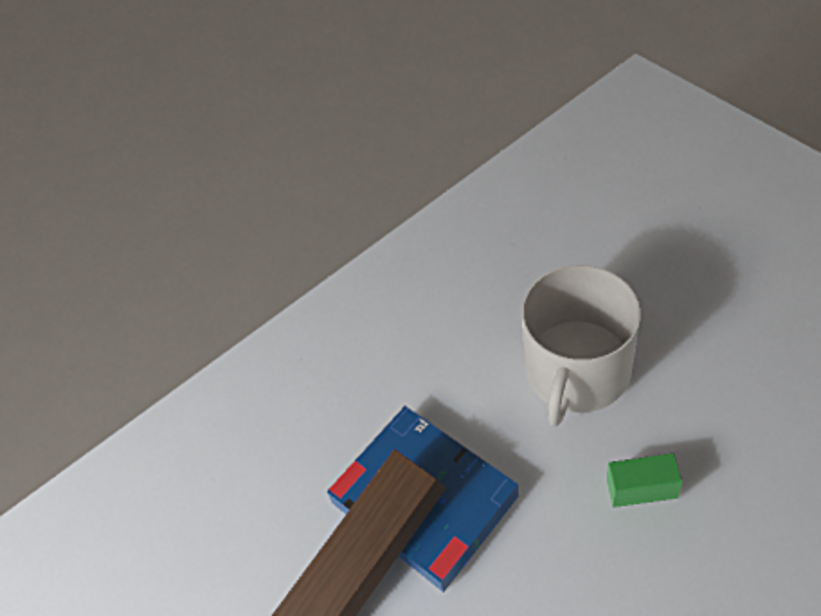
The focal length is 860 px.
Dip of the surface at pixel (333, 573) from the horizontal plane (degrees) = 13 deg
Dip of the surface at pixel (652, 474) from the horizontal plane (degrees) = 1 deg
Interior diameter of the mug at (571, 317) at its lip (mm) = 92 millimeters
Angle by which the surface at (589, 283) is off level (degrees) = 90 deg
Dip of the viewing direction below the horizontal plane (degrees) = 54 deg
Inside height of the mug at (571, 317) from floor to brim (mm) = 81 millimeters
